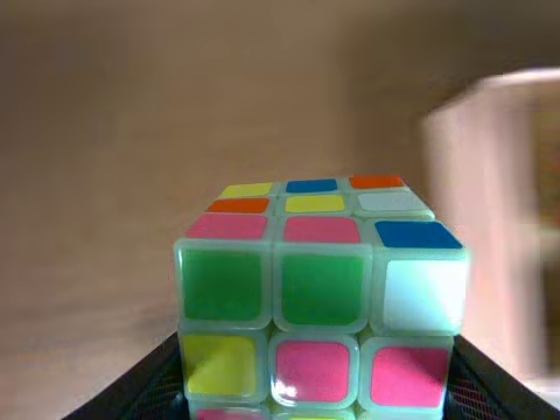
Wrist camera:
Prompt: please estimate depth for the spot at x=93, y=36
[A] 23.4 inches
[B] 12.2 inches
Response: B

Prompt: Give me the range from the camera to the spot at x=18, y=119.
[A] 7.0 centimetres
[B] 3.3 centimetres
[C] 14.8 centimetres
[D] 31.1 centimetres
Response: D

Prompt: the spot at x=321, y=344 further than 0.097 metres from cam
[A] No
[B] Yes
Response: A

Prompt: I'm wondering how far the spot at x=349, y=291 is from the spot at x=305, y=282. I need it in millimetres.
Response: 9 millimetres.

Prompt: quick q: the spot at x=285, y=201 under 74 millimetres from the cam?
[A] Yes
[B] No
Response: B

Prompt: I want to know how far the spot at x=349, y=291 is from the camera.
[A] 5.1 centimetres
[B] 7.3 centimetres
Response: B

